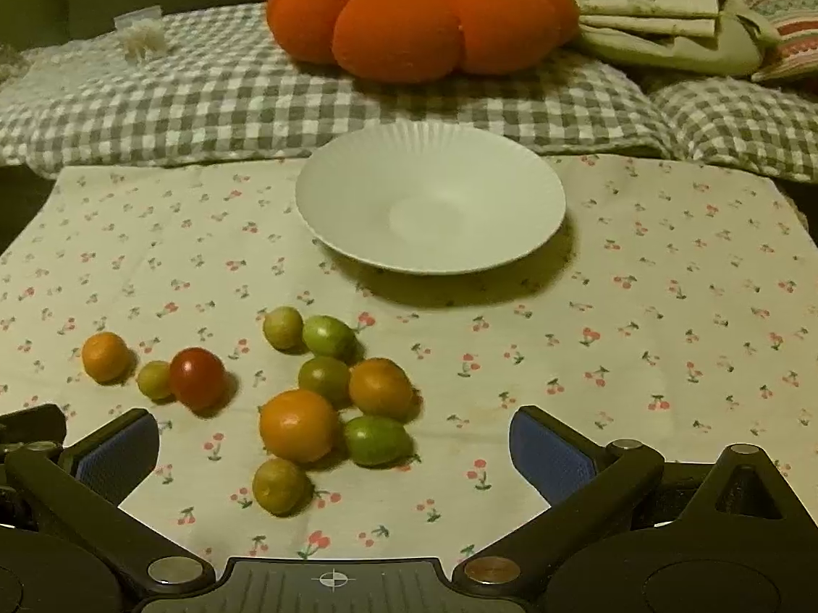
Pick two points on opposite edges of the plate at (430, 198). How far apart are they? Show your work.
True size: about 20.9 cm
Opposite edges: (294, 195), (566, 202)
Size in pixels = sqrt((566 - 294)^2 + (202 - 195)^2) = 272 px
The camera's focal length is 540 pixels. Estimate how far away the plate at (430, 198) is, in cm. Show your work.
Distance from the camera = focal length * true size / size in pixels = 540 * 20.9 / 272 = 41.5 cm
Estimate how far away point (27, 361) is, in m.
0.367
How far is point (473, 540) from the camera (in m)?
0.237
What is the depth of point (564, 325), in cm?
33.6
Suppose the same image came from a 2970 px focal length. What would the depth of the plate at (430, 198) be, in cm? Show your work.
Distance from the camera = focal length * true size / size in pixels = 2970 * 20.9 / 272 = 228.2 cm
